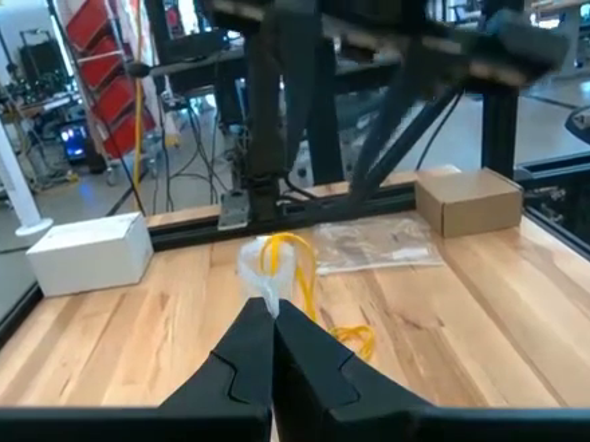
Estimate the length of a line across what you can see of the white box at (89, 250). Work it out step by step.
Real size ~ 11.1 cm
Edge pixels: (84, 221), (96, 288)
Size in pixels = sqrt((96 - 84)**2 + (288 - 221)**2) = 68 px
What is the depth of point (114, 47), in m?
3.382
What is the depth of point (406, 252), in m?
0.578
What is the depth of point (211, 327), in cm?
52.0
